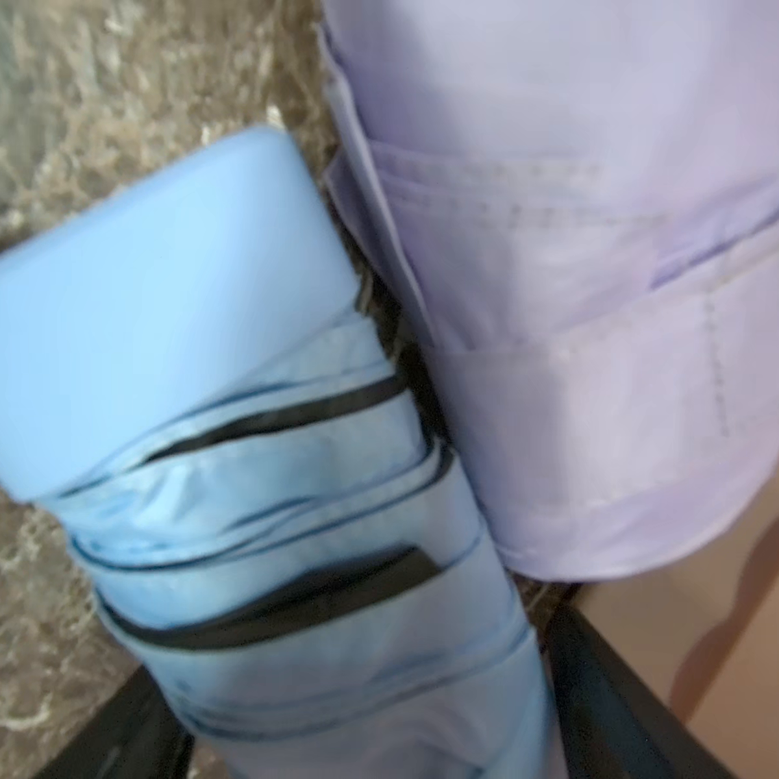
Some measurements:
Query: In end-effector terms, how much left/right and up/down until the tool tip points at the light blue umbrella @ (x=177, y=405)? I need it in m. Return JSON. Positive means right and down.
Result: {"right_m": -0.026, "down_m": -0.064}
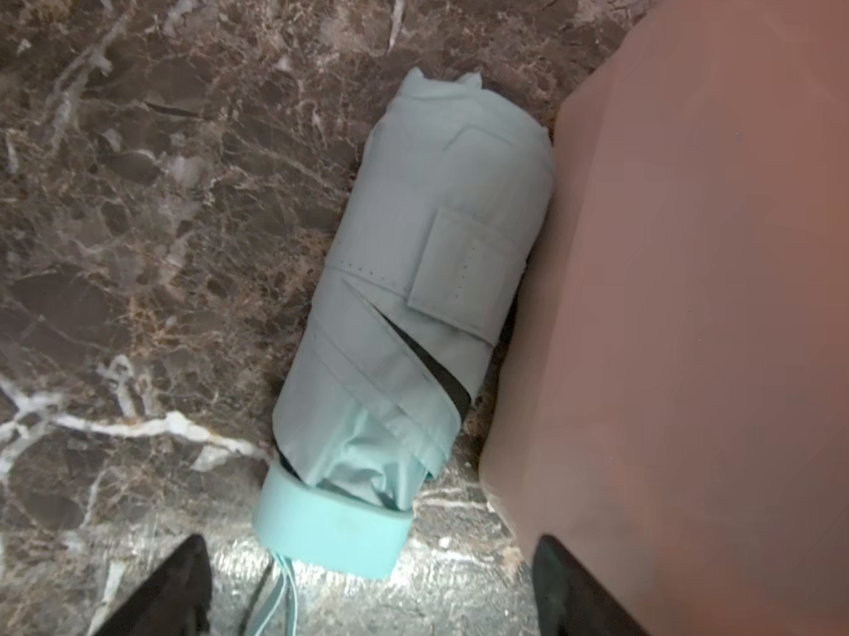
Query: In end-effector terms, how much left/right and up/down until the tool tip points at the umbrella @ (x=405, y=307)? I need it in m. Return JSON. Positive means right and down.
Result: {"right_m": 0.012, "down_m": -0.032}
